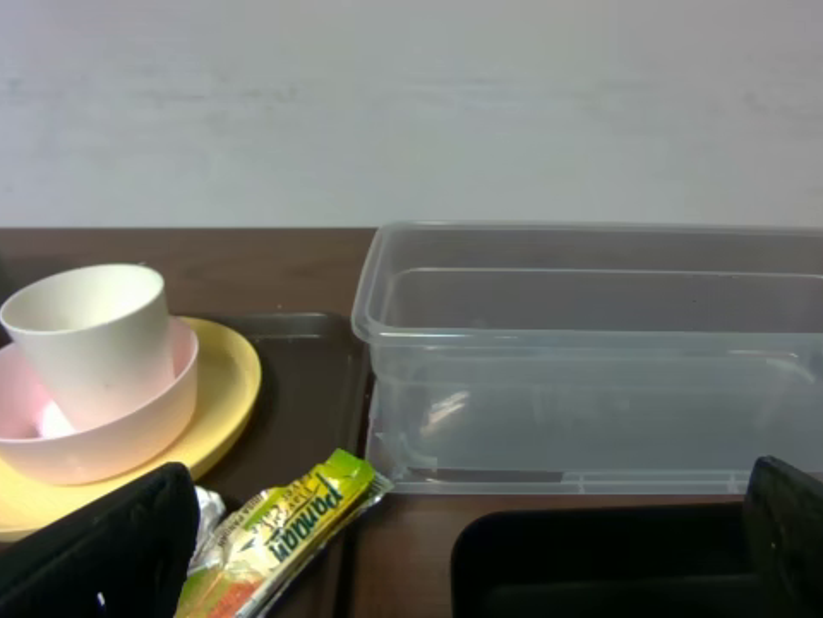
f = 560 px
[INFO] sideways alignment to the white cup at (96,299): Left: 207 millimeters
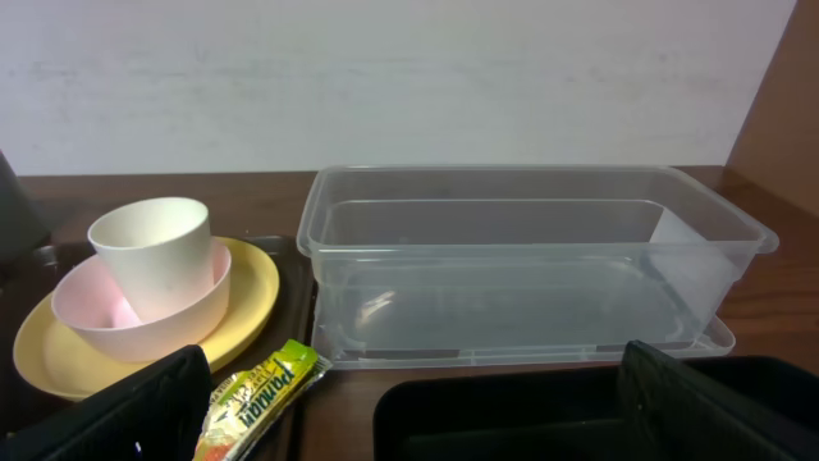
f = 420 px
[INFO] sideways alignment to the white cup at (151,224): Left: 199 millimeters
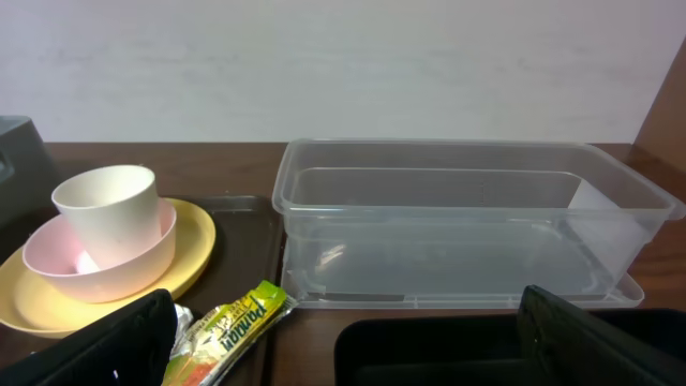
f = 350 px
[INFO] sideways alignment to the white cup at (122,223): Left: 179 millimeters
